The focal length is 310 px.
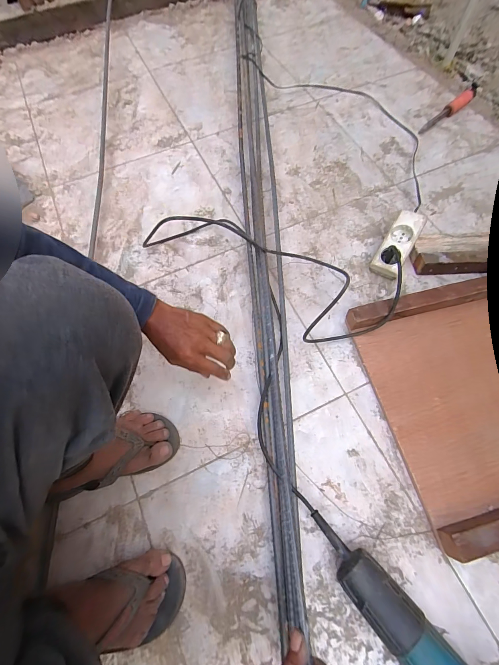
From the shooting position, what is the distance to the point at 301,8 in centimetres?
120.0

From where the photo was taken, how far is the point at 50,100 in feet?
3.305

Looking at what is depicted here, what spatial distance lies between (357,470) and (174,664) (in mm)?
374

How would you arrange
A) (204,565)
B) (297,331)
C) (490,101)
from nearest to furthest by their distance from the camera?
(204,565)
(297,331)
(490,101)

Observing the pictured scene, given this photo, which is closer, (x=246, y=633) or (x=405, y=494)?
(x=246, y=633)

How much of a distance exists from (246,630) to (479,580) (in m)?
0.348

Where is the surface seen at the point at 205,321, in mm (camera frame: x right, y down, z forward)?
(-64, -16, 459)

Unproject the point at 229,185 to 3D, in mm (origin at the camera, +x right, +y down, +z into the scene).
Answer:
(-52, -382, 816)

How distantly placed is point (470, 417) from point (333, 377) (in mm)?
238

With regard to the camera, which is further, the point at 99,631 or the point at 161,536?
the point at 161,536

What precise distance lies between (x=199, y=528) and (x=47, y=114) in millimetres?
1241

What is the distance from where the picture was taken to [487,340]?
60.8 cm

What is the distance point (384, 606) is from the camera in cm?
40.7

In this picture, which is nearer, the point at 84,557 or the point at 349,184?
the point at 84,557

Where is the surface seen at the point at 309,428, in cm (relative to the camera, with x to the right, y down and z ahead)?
(10.5, 16.9, 55.6)

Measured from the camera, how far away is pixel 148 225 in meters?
0.768

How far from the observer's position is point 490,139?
33.65 inches

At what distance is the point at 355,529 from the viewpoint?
0.490 metres

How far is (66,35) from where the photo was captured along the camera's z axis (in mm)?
1203

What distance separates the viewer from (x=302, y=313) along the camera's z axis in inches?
25.78

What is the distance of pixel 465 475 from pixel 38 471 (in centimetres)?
59.0

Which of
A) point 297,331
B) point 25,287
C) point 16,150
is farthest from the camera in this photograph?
point 16,150

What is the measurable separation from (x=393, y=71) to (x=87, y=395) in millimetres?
1311
